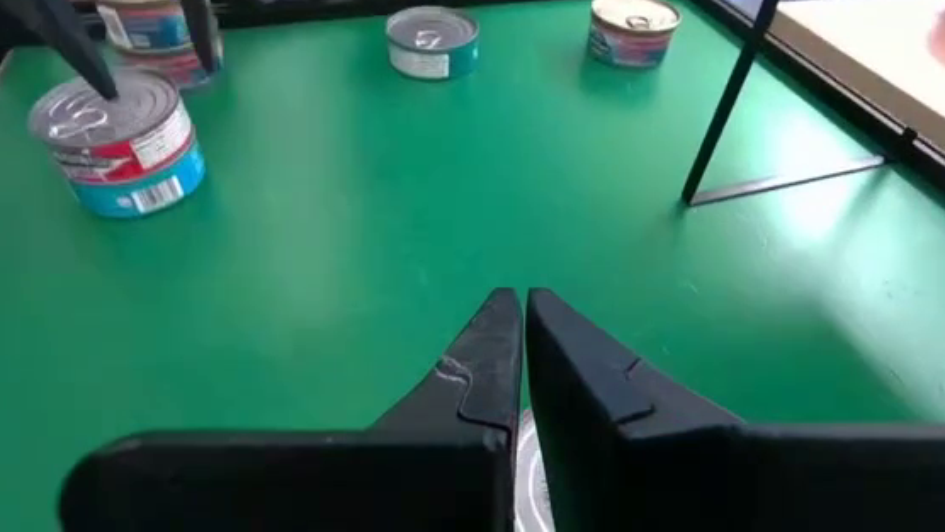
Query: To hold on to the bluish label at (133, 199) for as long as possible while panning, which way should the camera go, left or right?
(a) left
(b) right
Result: (a) left
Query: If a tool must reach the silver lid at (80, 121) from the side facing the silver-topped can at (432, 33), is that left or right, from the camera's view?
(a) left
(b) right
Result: (b) right
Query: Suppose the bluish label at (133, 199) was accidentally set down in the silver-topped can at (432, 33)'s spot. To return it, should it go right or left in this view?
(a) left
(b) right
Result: (a) left
